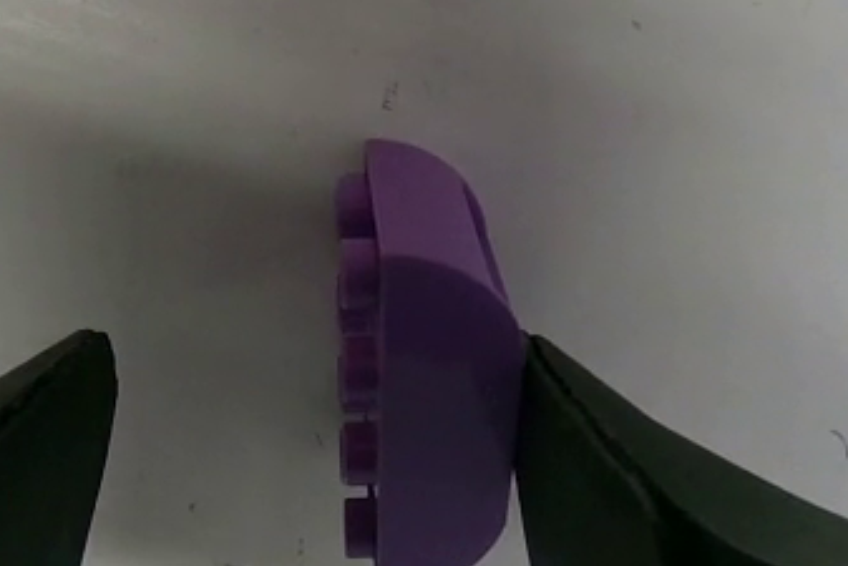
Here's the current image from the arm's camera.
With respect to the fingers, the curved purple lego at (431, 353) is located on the right.
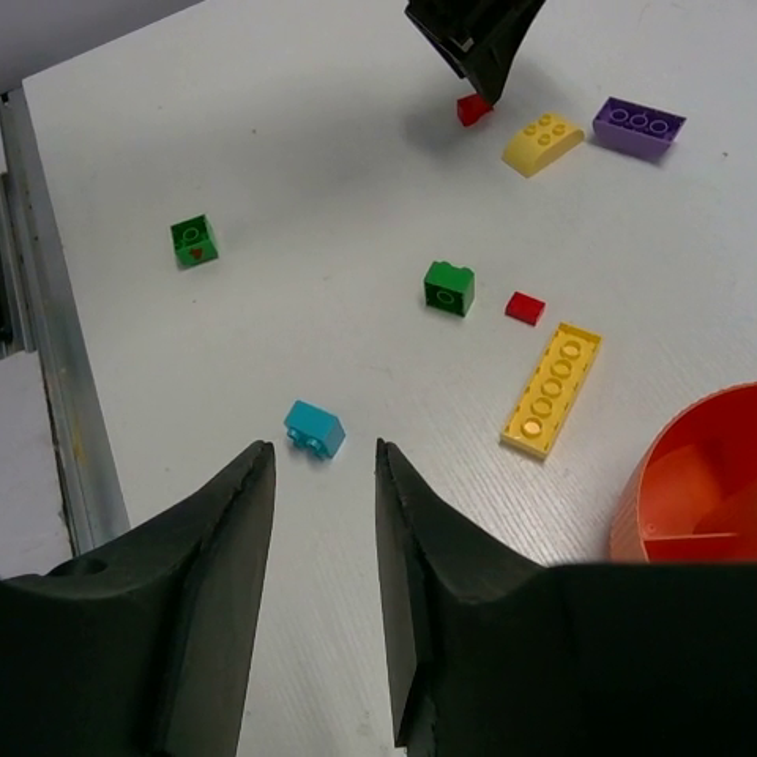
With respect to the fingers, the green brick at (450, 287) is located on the right.
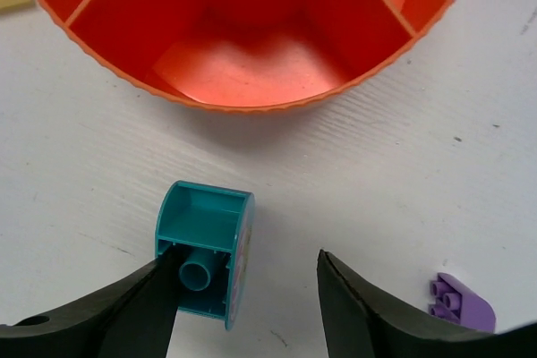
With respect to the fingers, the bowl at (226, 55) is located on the left.
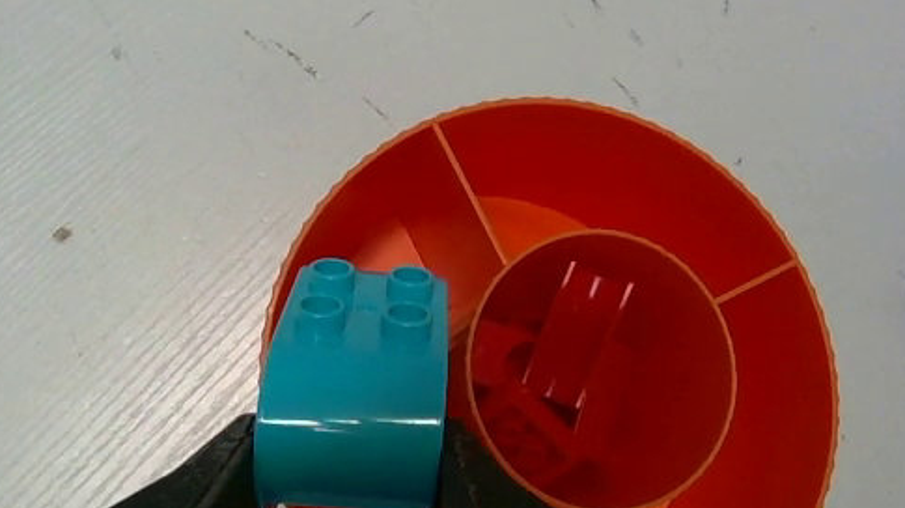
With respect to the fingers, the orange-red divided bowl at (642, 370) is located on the right.
